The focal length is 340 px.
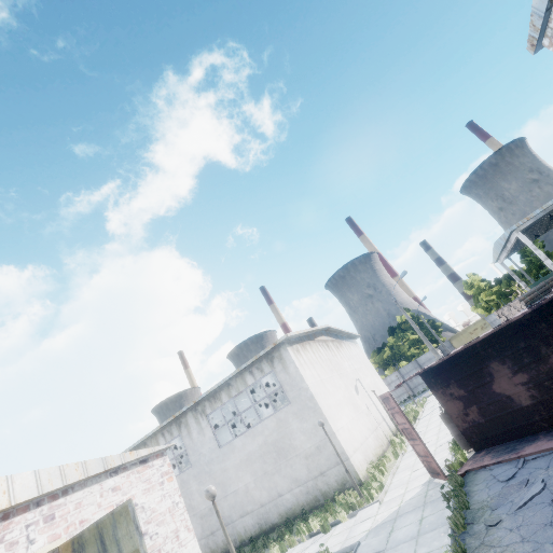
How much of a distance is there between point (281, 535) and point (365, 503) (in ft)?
15.2

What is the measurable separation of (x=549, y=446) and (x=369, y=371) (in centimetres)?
2204

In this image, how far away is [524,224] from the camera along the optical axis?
28.6m

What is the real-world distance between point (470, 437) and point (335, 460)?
764 centimetres

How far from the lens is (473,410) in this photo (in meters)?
12.1

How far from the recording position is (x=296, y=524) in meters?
16.4

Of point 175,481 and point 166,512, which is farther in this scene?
point 175,481

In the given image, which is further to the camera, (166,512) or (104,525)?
(166,512)

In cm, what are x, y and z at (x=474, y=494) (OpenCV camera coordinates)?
(525, 577, 967)

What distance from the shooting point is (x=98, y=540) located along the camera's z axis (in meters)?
6.60

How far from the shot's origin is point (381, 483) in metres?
14.8

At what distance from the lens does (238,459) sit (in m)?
20.3

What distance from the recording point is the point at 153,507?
9.39 m

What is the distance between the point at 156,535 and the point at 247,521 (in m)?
12.6

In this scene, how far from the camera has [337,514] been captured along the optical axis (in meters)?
13.8

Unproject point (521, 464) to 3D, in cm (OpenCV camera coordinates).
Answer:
(652, 499, 975)

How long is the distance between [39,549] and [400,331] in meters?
52.6

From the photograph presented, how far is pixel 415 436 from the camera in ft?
39.5

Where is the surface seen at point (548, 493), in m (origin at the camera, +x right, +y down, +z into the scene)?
(5.73, 4.57, 7.77)

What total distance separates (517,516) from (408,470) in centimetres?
863

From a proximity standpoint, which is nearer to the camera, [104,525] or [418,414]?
[104,525]

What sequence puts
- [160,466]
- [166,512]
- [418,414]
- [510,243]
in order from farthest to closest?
[510,243] > [418,414] > [160,466] > [166,512]

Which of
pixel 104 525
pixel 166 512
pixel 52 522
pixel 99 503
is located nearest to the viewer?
pixel 104 525
